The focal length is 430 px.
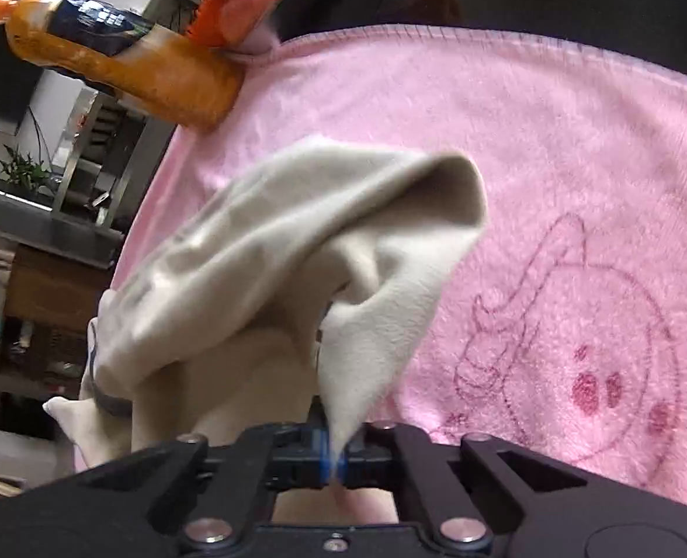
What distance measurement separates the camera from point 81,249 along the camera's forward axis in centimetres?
203.8

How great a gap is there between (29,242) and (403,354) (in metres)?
2.433

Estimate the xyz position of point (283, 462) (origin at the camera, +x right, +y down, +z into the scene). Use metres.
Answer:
(-0.013, 0.039, 0.087)

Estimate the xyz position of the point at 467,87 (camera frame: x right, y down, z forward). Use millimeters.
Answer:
(55, -86, 175)

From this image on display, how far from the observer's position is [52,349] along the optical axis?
2.060 meters

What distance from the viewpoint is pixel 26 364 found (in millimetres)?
2017

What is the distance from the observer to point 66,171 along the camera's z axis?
1.818m

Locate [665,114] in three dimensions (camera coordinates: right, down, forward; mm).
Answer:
(103, -55, 104)

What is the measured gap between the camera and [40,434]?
287.5 centimetres

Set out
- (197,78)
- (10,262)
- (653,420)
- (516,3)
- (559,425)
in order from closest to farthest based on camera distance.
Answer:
(653,420), (559,425), (516,3), (197,78), (10,262)

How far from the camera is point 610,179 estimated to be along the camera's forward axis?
11.8 cm

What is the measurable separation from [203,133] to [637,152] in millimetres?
418

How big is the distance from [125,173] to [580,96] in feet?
7.417

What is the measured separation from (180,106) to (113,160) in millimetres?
1964

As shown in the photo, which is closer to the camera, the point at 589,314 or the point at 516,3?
the point at 589,314

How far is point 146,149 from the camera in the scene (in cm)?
205.1

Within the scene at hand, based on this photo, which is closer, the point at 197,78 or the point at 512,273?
the point at 512,273

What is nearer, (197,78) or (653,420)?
(653,420)

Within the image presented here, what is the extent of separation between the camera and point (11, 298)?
1.799 meters

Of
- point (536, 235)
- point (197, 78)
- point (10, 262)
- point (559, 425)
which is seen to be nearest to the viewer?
point (559, 425)

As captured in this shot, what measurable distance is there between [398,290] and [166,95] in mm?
368

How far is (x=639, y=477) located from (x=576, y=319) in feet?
0.166

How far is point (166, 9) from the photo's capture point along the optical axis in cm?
177.9
